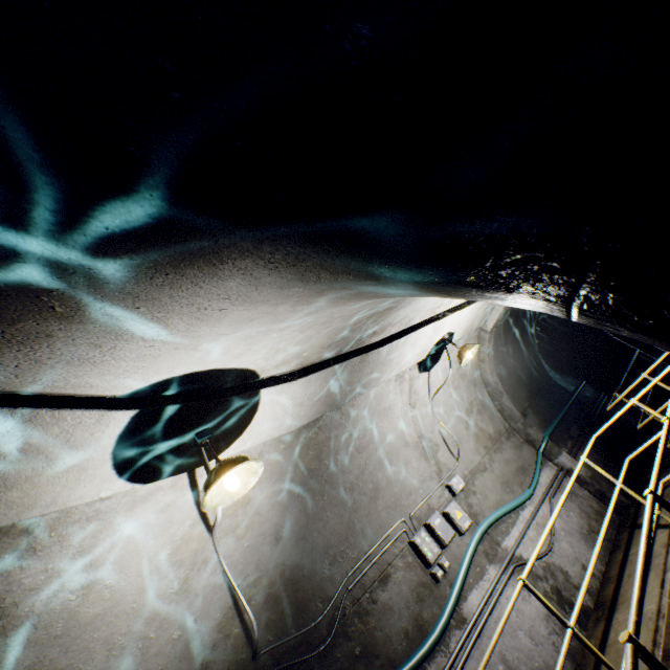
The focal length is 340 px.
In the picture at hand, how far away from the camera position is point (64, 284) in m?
1.20

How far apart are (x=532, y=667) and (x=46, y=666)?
5.06m

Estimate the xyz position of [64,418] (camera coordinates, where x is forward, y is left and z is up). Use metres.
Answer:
(1.77, 1.43, -0.44)

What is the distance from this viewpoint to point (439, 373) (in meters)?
6.24

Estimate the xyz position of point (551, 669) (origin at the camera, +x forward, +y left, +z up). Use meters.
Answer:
(4.11, -2.65, -4.11)

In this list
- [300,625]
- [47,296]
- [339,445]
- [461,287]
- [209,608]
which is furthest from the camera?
[339,445]

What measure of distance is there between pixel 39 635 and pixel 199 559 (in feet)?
3.81

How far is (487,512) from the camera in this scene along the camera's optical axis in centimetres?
554

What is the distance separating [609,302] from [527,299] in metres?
0.25

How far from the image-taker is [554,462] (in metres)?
6.68

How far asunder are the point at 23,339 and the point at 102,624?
244 centimetres

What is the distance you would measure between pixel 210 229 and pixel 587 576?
5.09m

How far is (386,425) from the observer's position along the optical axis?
5.29 m

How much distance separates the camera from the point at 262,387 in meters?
2.86

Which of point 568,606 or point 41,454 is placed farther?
point 568,606

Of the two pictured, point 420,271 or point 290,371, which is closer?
point 420,271

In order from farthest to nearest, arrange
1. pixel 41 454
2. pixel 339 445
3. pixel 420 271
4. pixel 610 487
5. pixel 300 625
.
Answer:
pixel 610 487 → pixel 339 445 → pixel 300 625 → pixel 41 454 → pixel 420 271

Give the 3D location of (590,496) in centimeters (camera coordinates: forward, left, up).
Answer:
(630, -482, -304)

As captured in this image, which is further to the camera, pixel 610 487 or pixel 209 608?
pixel 610 487

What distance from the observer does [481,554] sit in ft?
16.4

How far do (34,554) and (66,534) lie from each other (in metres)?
0.17

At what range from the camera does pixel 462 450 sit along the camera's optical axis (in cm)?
621

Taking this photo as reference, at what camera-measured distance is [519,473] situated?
632 centimetres
